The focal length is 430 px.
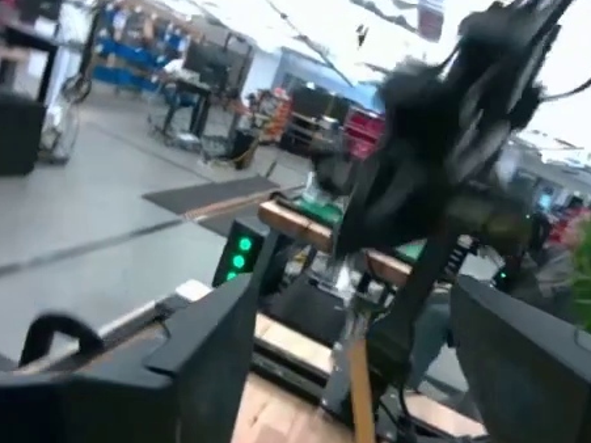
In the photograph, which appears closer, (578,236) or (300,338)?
(578,236)

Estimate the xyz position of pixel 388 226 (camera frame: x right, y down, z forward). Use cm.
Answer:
(8.1, 0.4, 36.2)

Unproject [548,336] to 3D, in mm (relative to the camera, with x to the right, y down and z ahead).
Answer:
(43, 20, 69)

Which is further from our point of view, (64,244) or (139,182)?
(139,182)

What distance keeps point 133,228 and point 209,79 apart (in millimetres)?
2805

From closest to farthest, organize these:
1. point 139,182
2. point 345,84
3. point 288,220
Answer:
point 288,220, point 139,182, point 345,84

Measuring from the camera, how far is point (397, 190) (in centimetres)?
35.2

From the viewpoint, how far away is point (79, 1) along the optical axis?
407.1 cm

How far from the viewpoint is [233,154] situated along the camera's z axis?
5551mm

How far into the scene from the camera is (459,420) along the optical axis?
74.2cm

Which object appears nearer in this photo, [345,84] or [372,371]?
[372,371]

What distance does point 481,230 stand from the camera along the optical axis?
1.020 ft

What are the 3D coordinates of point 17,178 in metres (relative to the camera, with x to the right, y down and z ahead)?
(-2.034, -0.313, 3.238)

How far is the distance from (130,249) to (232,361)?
3006mm

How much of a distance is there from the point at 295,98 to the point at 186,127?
152.2cm

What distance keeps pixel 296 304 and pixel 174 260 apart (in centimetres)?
109.5

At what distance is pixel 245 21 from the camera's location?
16.793 feet

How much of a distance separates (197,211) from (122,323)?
3.36 meters

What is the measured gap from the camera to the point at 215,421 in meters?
0.08

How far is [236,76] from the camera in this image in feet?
17.21

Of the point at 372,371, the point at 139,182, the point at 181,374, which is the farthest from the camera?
the point at 139,182

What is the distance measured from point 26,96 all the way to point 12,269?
1.60 m

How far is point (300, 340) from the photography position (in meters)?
0.82
